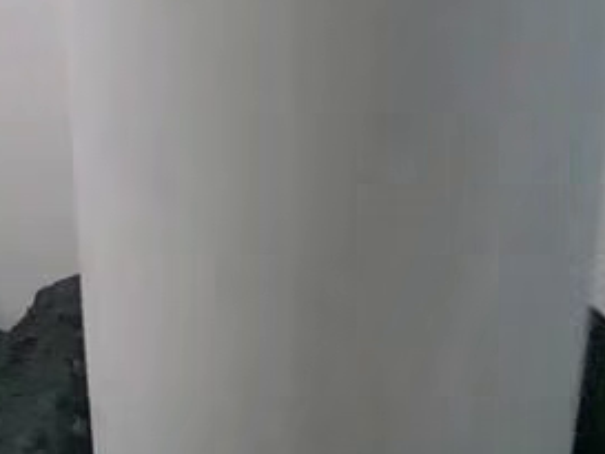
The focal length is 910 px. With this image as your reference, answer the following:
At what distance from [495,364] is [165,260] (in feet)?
0.069

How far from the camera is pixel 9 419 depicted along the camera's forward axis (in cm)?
6.4

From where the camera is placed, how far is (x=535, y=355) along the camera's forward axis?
5.8cm

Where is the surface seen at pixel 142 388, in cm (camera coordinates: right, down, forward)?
(-1.0, 1.0, 5.7)

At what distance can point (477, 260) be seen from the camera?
0.180 ft

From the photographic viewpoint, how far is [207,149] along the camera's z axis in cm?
5.4

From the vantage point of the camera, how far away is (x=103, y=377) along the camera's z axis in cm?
6.0

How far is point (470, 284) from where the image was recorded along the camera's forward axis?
55 mm

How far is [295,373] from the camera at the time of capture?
5.4 cm

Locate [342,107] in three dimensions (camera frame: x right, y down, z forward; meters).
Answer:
(0.002, -0.007, 0.053)

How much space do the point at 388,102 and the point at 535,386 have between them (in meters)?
0.020

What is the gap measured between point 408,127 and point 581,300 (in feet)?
0.056

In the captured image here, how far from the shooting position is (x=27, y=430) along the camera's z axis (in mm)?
63

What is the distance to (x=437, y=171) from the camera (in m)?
0.054

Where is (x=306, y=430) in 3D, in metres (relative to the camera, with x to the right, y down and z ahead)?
(0.000, 0.012, 0.055)

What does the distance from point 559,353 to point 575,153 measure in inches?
0.50

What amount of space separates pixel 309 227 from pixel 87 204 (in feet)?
0.051
